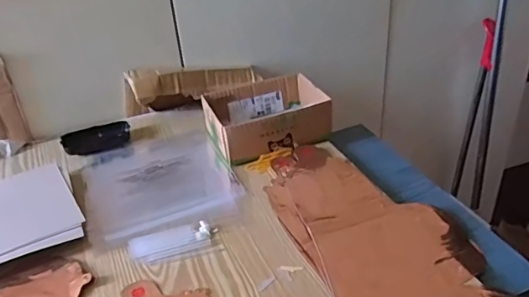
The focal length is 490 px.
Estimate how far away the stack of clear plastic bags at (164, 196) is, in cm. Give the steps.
Opposite edges: (87, 229), (241, 185)
Physical span ~ 24.6 cm
Apparent span = sqrt((241 - 87)**2 + (229 - 185)**2) = 160 px
Distance = focal length * physical span / apparent span = 490 * 24.6 / 160 = 75.3 cm
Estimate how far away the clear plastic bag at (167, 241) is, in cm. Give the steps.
Opposite edges: (128, 253), (218, 229)
Physical span ~ 11.8 cm
Apparent span = sqrt((218 - 128)**2 + (253 - 229)**2) = 93 px
Distance = focal length * physical span / apparent span = 490 * 11.8 / 93 = 62.2 cm
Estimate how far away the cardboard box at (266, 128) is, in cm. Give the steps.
Opposite edges: (208, 132), (332, 102)
Physical span ~ 20.8 cm
Apparent span = sqrt((332 - 208)**2 + (132 - 102)**2) = 128 px
Distance = focal length * physical span / apparent span = 490 * 20.8 / 128 = 79.6 cm
